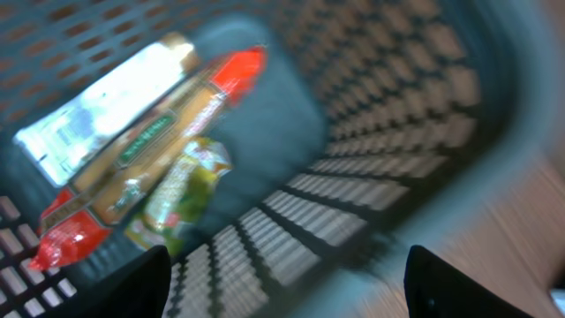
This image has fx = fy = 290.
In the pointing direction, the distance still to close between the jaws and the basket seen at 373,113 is 22.4 cm.
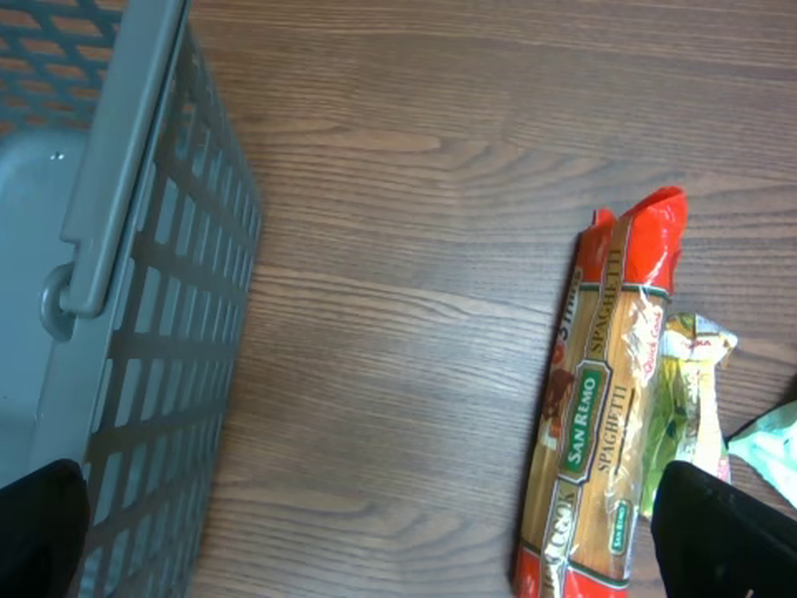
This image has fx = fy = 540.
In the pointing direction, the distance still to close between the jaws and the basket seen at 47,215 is 34.4 cm.
